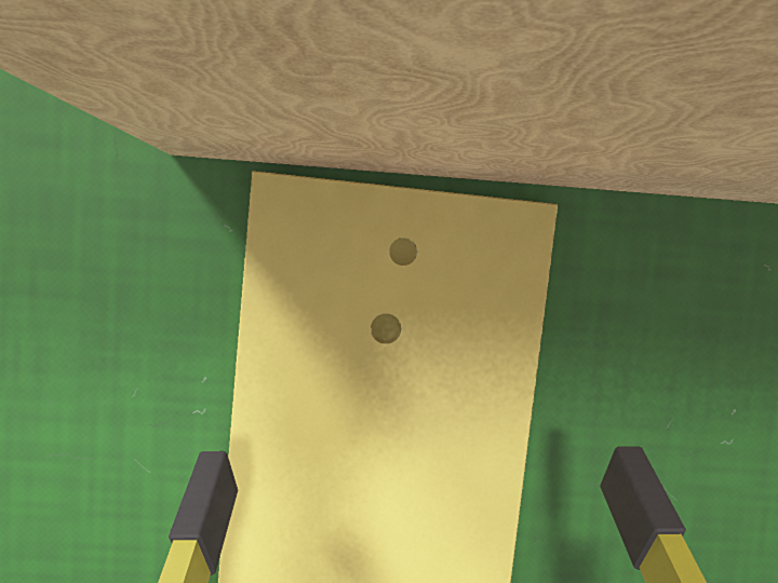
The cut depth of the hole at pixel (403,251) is 5 mm.
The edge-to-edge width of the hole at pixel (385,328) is 11 mm.
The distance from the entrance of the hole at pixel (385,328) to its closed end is 8 mm.
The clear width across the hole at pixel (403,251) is 10 mm.
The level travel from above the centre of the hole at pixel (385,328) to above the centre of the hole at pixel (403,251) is 27 mm.
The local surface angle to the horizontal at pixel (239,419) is 0°.
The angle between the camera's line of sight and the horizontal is 86°.
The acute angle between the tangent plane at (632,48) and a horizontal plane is 90°.
